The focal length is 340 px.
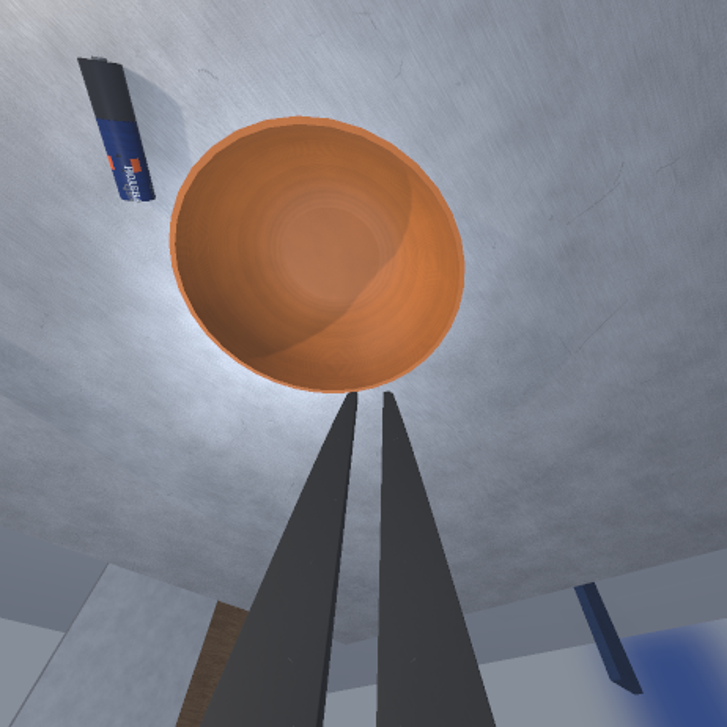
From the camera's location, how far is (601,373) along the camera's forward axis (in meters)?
0.29

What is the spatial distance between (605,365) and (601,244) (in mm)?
116

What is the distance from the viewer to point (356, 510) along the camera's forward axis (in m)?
0.45

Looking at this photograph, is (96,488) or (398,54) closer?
(398,54)

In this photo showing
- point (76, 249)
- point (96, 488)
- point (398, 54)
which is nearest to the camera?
point (398, 54)

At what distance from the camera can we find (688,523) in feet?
1.45

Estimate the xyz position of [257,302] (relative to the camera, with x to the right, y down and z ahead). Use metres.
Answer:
(-0.074, -0.044, 0.243)

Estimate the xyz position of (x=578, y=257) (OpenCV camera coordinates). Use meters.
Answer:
(0.153, -0.076, 0.227)

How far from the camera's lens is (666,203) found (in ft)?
0.66

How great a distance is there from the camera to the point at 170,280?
25.7 cm

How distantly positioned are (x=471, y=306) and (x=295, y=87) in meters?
0.18

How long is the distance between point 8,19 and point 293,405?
28.6 centimetres

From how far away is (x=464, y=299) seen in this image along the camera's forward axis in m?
0.25

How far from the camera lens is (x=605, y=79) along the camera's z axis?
167 mm

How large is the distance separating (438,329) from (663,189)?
0.551 ft

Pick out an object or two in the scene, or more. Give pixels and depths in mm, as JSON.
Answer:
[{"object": "battery", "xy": [118, 128], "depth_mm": 184}, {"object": "bowl", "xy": [317, 254], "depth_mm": 233}]

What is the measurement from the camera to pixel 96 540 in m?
0.52
